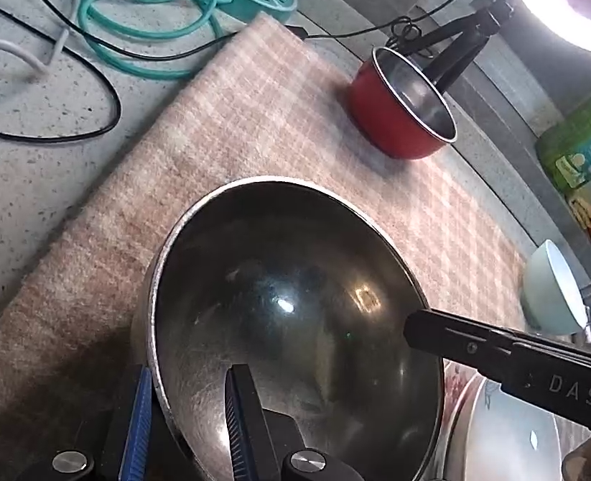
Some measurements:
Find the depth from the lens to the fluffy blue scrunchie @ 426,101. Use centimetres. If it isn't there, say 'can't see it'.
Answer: can't see it
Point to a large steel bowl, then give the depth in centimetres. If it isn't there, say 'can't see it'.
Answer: 291,318, 21.1 centimeters
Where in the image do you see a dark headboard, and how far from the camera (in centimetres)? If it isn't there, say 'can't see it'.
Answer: can't see it
